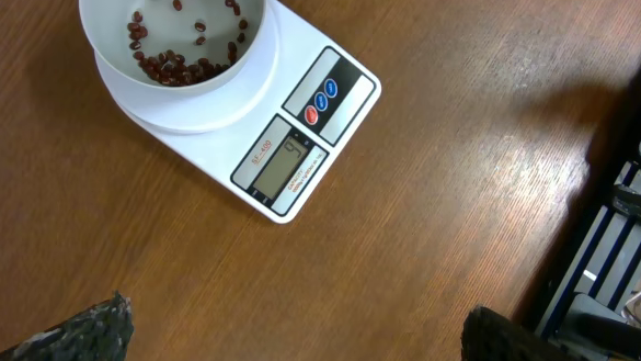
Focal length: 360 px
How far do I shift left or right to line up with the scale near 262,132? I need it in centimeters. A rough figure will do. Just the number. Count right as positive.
-3

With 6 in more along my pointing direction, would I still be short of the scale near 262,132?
Yes.

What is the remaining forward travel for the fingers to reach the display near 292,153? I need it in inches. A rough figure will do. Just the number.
8

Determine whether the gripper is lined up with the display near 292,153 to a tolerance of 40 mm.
Yes.

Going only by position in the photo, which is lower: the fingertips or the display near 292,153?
The fingertips.

